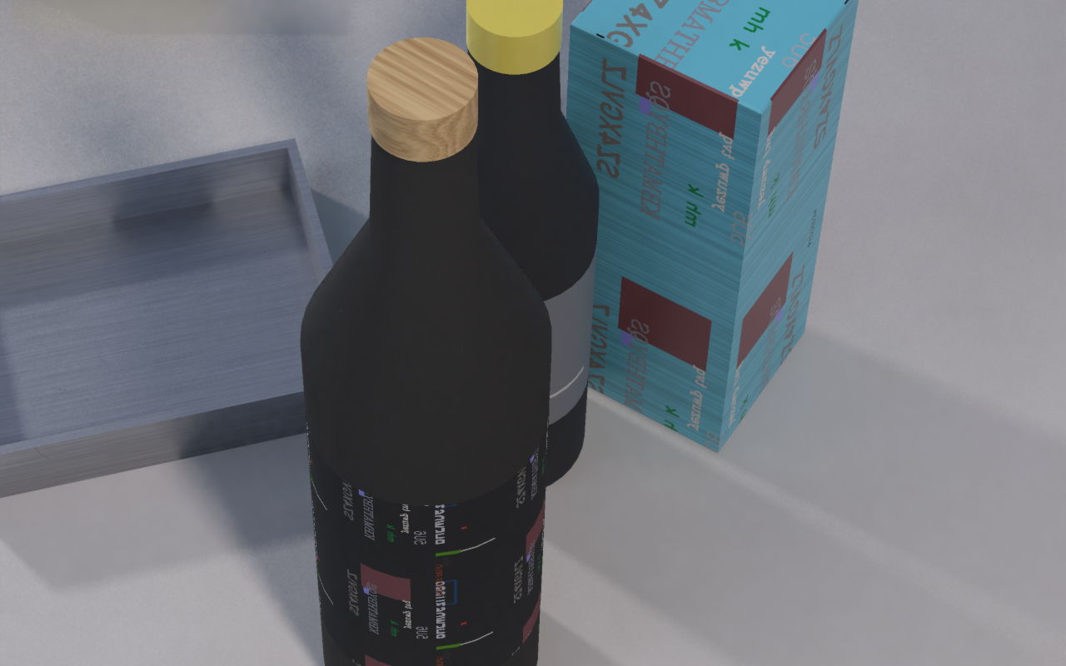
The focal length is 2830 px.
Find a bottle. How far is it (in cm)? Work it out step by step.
Position in the image: (426, 397)
Edges: (301, 351), (550, 351)
Apparent size = 550 - 301 = 249 px
Physical size ~ 7.5 cm
Distance from the camera = focal length * physical size / apparent size = 2830 * 7.5 / 249 = 85.2 cm
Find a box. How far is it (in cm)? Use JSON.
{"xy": [704, 193], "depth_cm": 94.6}
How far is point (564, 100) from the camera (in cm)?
115.8
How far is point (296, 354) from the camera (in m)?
1.074
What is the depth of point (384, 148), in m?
0.767
